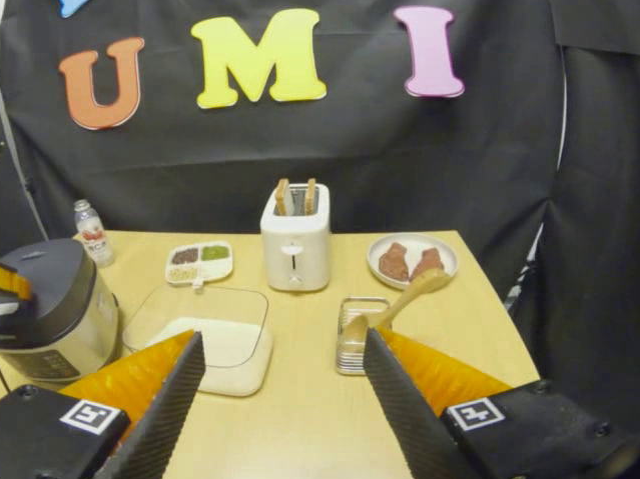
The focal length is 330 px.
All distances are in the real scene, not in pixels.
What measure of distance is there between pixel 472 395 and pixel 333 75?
0.883 meters

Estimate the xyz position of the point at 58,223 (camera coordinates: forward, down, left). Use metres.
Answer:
(0.853, -0.040, 0.899)

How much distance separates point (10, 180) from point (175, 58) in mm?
689

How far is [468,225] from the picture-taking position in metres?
0.961

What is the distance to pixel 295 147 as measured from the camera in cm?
86.7

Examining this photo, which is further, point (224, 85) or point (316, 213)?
point (224, 85)

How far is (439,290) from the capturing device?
2.089 feet

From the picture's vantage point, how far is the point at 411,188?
2.999 ft

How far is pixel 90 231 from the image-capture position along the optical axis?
0.653 meters

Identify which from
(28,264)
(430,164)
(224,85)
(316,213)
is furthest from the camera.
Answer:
(430,164)

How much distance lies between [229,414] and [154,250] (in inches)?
22.91

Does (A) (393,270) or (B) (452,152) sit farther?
(B) (452,152)

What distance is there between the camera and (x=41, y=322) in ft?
0.941

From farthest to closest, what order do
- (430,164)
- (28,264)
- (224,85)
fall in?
(430,164) → (224,85) → (28,264)

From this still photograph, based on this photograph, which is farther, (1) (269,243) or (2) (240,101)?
(2) (240,101)

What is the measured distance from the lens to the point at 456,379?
3.92 inches

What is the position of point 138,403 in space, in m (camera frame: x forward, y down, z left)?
(0.078, 0.061, 0.054)

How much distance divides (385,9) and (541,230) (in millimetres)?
930

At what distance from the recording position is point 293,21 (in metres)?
0.693

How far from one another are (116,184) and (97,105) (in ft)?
1.001

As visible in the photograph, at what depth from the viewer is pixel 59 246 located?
449 millimetres

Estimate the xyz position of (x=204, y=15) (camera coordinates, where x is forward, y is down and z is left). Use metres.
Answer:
(0.659, -0.715, 0.305)

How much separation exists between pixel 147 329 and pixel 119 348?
0.236 feet
